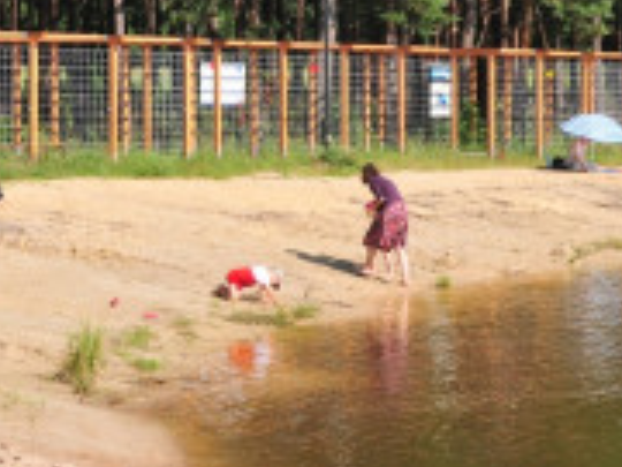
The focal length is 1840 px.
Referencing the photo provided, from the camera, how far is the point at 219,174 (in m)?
30.2

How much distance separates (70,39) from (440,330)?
39.3ft

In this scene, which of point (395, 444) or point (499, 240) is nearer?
point (395, 444)

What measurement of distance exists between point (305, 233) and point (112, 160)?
212 inches

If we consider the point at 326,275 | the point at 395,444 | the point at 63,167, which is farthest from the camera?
the point at 63,167

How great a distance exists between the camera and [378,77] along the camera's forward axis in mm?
35061

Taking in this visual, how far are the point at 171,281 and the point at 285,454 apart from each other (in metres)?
8.23

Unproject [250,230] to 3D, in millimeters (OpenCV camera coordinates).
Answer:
(-801, -46, 25120)

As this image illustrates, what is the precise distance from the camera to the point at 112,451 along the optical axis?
13.6 meters

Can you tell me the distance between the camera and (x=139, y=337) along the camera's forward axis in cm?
1853

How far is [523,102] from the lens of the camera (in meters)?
38.3

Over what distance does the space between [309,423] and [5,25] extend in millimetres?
41623

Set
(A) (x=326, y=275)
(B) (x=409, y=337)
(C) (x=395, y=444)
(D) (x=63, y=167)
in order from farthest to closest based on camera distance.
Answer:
(D) (x=63, y=167)
(A) (x=326, y=275)
(B) (x=409, y=337)
(C) (x=395, y=444)

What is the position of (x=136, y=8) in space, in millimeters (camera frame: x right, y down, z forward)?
(-4998, -6503, 54480)

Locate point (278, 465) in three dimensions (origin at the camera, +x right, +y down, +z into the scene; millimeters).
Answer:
(-231, 1664, 13367)

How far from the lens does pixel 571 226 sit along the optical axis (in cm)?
2943

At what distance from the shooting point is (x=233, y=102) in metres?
32.4

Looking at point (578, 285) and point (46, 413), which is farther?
point (578, 285)

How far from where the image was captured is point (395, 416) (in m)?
15.2

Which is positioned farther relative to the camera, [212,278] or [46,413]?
[212,278]

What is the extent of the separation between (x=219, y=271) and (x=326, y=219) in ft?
14.1

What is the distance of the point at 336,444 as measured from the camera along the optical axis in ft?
46.3

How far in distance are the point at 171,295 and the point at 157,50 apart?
37.6 feet
